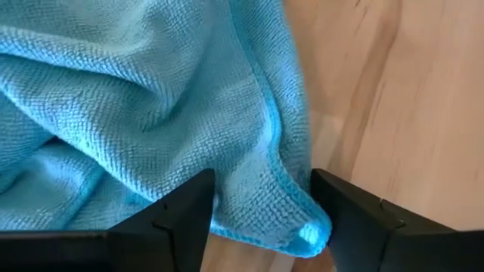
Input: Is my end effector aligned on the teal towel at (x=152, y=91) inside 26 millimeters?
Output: No
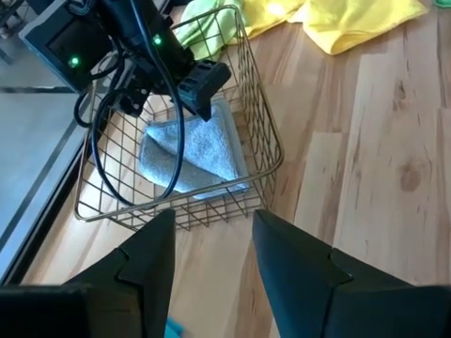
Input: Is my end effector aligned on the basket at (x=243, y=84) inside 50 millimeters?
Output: No
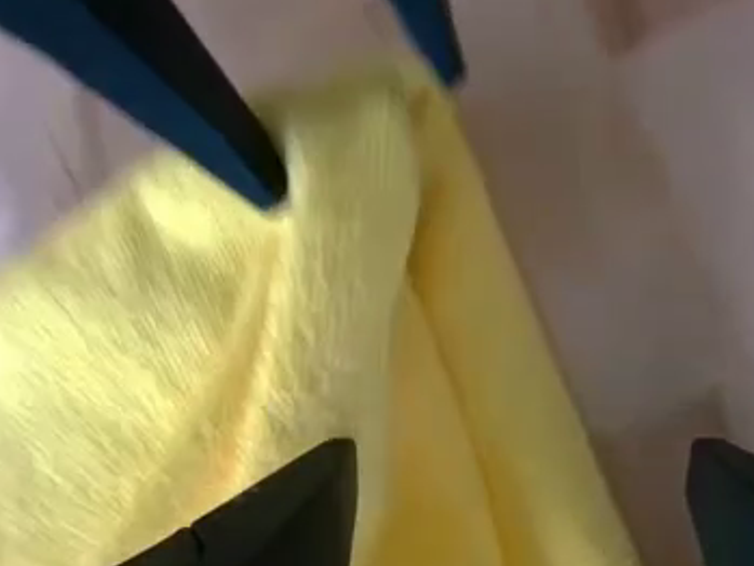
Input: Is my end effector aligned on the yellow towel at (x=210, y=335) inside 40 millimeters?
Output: No
